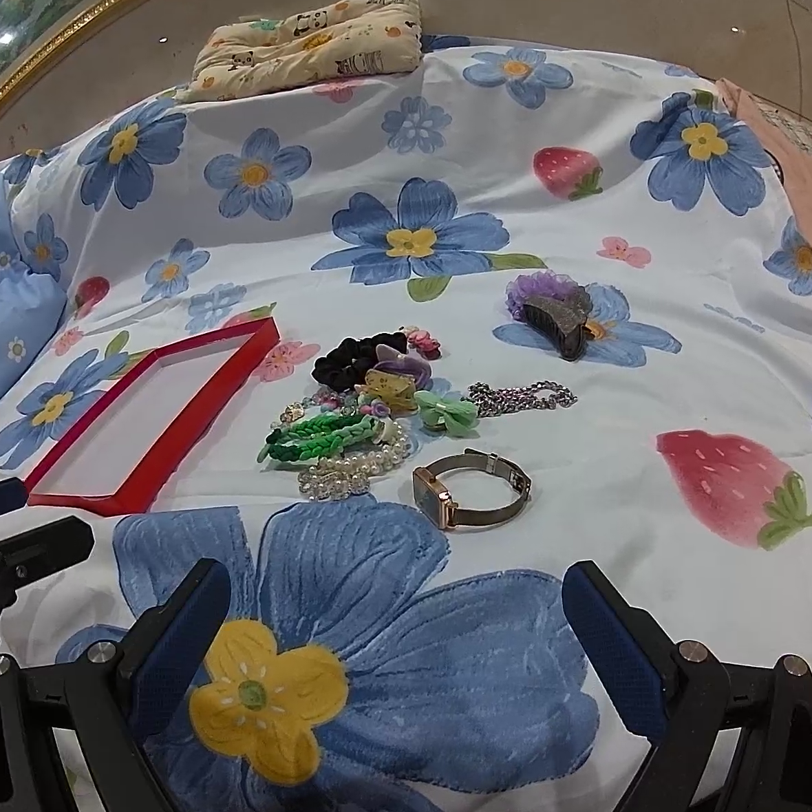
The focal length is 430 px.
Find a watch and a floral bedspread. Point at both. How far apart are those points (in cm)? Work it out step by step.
Watch: pixel (436, 503), depth ≈ 21.8 cm
Floral bedspread: pixel (393, 695), depth ≈ 15.7 cm
Difference in the image plane ≈ 7.8 cm
Depth difference = 21.8 - 15.7 = 6.1 cm
Straight-line distance = sqrt(difference in the image plane^2 + depth difference^2) = sqrt(7.8^2 + 6.1^2) = 9.9 cm
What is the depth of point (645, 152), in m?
0.470
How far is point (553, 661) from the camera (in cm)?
15.1
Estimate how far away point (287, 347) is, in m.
0.446
